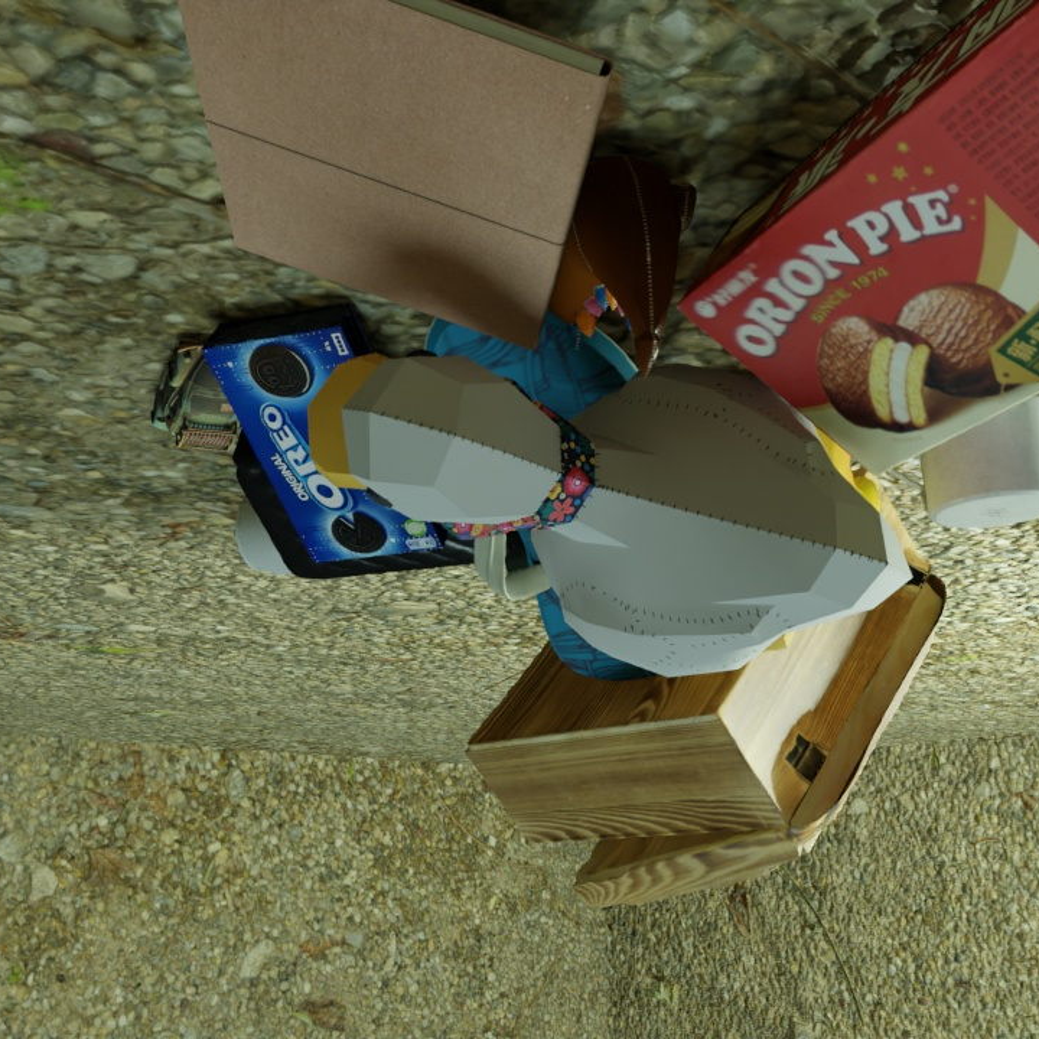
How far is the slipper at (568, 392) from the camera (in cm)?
73.1
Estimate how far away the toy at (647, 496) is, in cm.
58.6
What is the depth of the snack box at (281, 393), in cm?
71.0
